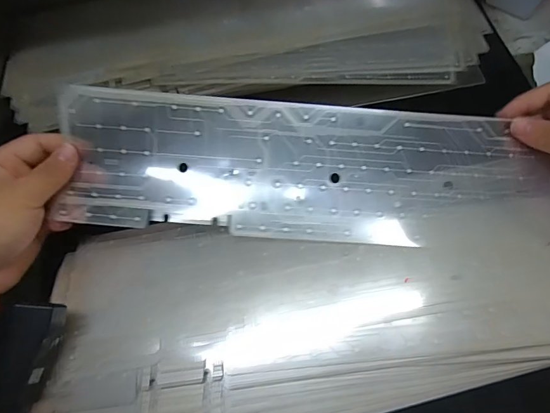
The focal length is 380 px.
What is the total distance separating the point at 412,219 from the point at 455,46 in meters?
0.17

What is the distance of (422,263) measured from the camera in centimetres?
28.2

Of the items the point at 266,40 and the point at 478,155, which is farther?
the point at 266,40

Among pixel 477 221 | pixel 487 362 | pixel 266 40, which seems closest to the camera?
pixel 487 362

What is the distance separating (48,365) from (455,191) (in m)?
0.34

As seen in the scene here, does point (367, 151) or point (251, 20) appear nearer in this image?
point (367, 151)

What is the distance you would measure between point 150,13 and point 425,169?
0.37m

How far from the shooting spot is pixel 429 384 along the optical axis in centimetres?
25.0

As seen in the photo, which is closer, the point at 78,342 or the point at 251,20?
the point at 78,342

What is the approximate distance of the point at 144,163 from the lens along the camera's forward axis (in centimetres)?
32.7

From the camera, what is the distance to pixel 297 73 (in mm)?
354

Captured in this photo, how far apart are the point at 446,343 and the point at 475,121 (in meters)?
0.18

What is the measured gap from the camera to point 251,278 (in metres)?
0.30

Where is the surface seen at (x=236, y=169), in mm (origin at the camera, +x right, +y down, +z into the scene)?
(-31, -30, 320)

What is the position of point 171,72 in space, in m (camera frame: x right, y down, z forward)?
(-0.095, -0.124, 0.372)

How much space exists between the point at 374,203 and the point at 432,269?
69 millimetres

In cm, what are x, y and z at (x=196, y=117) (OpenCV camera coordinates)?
(-6.2, -7.3, 32.3)

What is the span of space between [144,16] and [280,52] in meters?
0.20

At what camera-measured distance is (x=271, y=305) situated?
287 millimetres

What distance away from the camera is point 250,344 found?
0.903 feet

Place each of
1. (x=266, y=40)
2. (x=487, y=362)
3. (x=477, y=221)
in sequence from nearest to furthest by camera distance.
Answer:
(x=487, y=362) → (x=477, y=221) → (x=266, y=40)

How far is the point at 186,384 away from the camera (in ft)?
0.90

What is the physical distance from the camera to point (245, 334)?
0.28m
